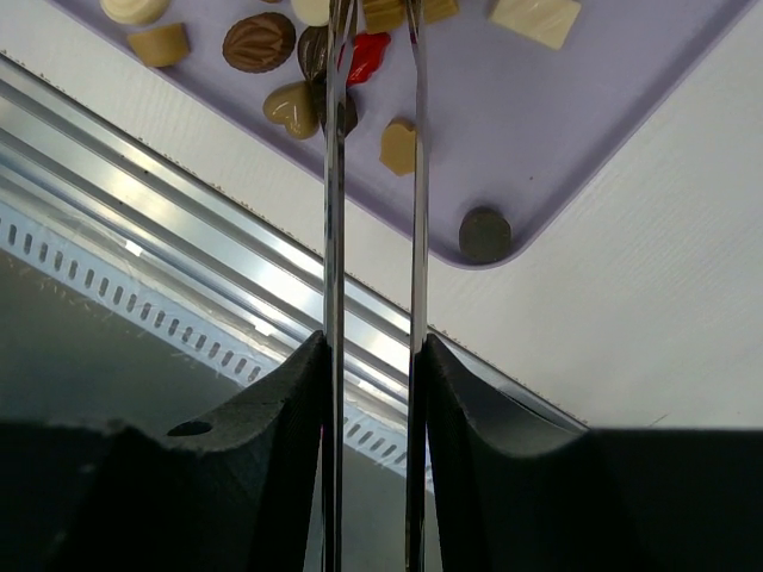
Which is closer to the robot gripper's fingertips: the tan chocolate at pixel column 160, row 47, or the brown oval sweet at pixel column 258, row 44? brown oval sweet
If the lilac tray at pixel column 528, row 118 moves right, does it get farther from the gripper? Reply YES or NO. YES
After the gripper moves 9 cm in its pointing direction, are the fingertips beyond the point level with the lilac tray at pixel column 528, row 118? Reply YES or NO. NO
